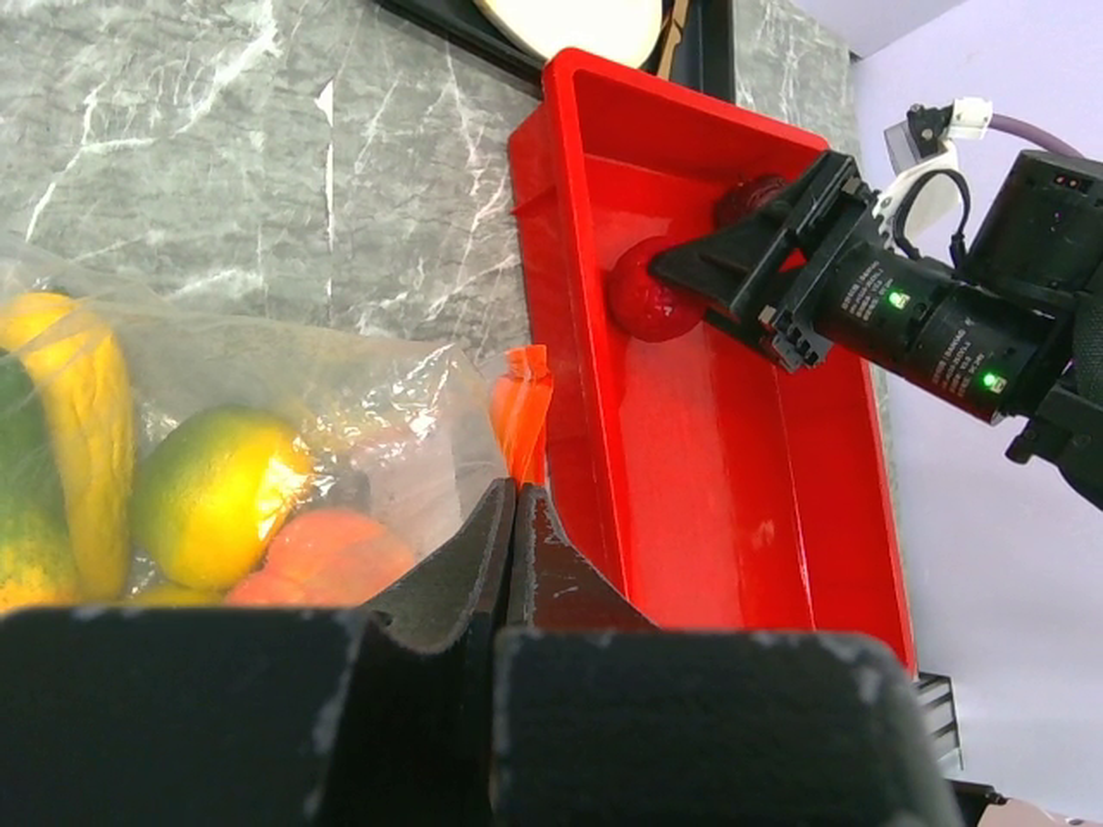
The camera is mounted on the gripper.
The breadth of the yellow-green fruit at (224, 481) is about 70 millimeters.
